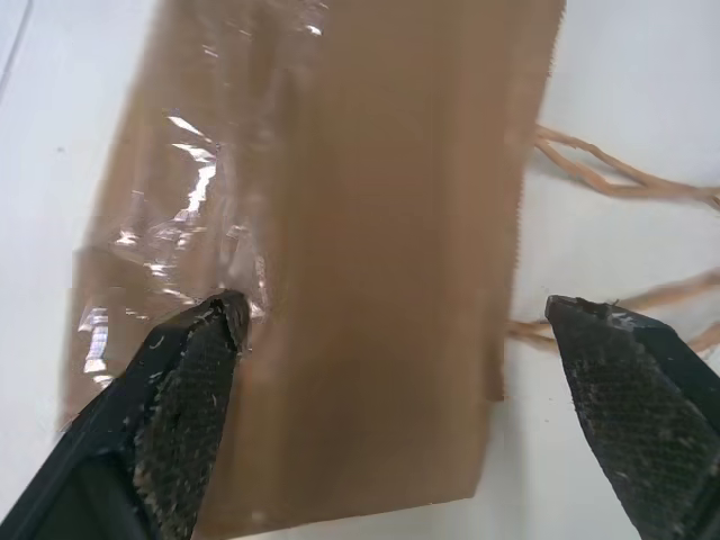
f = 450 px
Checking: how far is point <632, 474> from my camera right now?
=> 7.2 cm
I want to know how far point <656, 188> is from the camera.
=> 15.0 cm
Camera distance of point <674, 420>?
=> 6.3 cm
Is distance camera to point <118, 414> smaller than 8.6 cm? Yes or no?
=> yes
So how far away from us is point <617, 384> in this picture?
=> 7.7 cm
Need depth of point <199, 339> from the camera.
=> 7.7 cm
